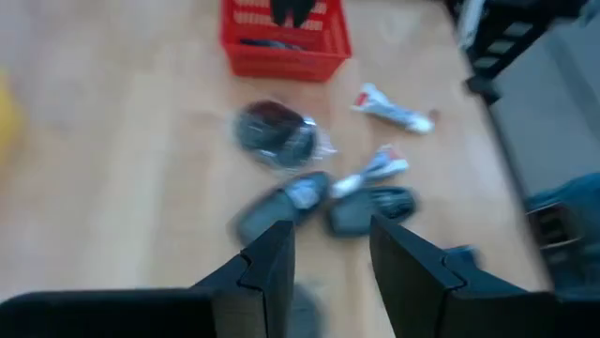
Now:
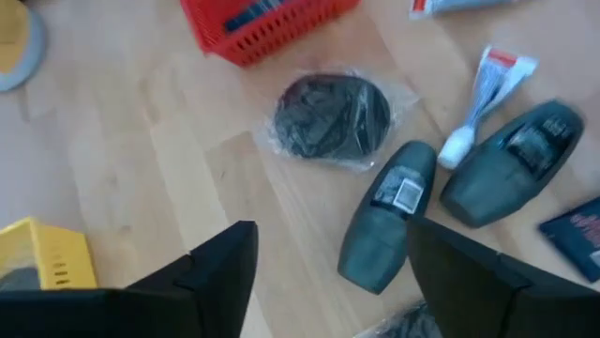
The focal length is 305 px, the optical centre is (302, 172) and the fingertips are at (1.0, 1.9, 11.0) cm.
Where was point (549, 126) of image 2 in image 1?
[400, 195]
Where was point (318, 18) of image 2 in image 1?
[299, 74]
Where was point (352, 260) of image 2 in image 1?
[254, 215]
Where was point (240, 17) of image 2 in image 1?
[255, 41]
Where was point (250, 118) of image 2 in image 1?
[220, 106]
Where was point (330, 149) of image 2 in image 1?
[269, 149]
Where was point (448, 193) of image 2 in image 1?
[331, 207]
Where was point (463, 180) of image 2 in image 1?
[342, 202]
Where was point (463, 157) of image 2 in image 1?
[348, 192]
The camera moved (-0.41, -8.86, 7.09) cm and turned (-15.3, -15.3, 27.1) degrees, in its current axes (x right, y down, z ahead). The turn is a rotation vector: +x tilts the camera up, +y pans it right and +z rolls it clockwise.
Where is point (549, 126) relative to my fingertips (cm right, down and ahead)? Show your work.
Same point in image 1: (400, 195)
Lens distortion: small
Without the rotation = (400, 195) rotated by (15.3, 15.3, -27.1) degrees = (483, 35)
Shift in y = 35 - 126 = -91 px
Pixels from centre = 35 - 172 = -137 px
Depth = (focal length × move down - pixels from centre × move ahead) / shift = (305 × (-8.86) - (-137) × 7.09) / (-91) = (-2702.3 - (-971.33)) / (-91) = -1730.97 / (-91) = 19.0 cm
Right of the camera ≈ 15.7 cm
Down from the camera ≈ -2.9 cm
Offset = (right, down, depth) - fingertips = (15.7, -2.9, 19.0) - (1.0, 1.9, 11.0) = (14.7, -4.8, 8.0) cm
Would the fingertips close on that exact spot? no
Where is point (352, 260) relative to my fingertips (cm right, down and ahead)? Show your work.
Same point in image 1: (254, 215)
Lens distortion: small
Without the rotation = (254, 215) rotated by (15.3, 15.3, -27.1) degrees = (339, 134)
Shift in y = 134 - 260 = -126 px
Pixels from centre = 134 - 172 = -38 px
Depth = (focal length × move down - pixels from centre × move ahead) / shift = (305 × (-8.86) - (-38) × 7.09) / (-126) = (-2702.3 - (-269.42)) / (-126) = -2432.88 / (-126) = 19.3 cm
Right of the camera = (x - centre x) × depth / focal length = (352 - 302) × 19.3 / 305 = 3.2 cm
Down from the camera = (y - centre y) × depth / focal length = (260 - 172) × 19.3 / 305 = 5.6 cm
Offset = (right, down, depth) - fingertips = (3.2, 5.6, 19.3) - (1.0, 1.9, 11.0) = (2.2, 3.7, 8.3) cm
Would the fingertips close on that exact spot? no
